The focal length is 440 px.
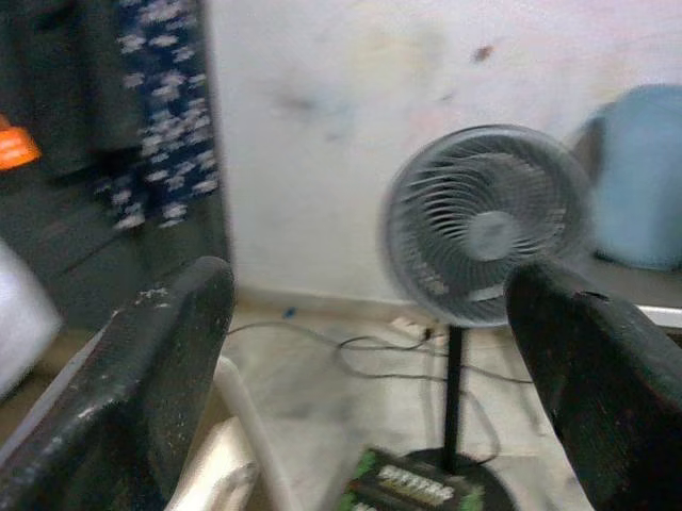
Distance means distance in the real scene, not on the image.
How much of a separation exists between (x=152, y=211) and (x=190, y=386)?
0.859m

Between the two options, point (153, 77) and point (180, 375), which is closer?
point (180, 375)

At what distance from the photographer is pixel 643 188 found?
41.10 inches

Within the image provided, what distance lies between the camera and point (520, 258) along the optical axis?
548 mm

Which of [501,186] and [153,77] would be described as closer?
[501,186]

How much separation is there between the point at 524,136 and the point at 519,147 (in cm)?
1.3

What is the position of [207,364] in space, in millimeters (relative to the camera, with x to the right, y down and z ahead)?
(-26, 21, 84)

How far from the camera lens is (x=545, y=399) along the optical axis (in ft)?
0.272

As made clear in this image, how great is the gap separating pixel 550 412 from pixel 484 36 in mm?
1187

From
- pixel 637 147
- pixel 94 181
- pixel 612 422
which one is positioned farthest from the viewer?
pixel 637 147

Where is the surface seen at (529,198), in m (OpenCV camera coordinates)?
(0.226, -0.070, 0.534)

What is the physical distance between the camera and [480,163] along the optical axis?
524mm

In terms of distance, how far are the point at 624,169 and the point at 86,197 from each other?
3.876 feet

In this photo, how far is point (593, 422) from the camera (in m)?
0.069

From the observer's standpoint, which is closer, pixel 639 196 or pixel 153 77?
pixel 153 77

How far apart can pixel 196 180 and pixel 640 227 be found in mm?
1076

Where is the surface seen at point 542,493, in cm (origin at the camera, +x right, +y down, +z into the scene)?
(41.6, 50.2, 91.4)

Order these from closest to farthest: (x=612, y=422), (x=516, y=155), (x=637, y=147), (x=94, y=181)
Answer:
(x=612, y=422) < (x=516, y=155) < (x=94, y=181) < (x=637, y=147)

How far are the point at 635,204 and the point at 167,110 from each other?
3.592ft

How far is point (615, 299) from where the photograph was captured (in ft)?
0.242

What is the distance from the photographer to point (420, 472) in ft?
2.628

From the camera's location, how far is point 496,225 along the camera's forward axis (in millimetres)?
530

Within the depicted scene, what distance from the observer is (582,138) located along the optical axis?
1122mm
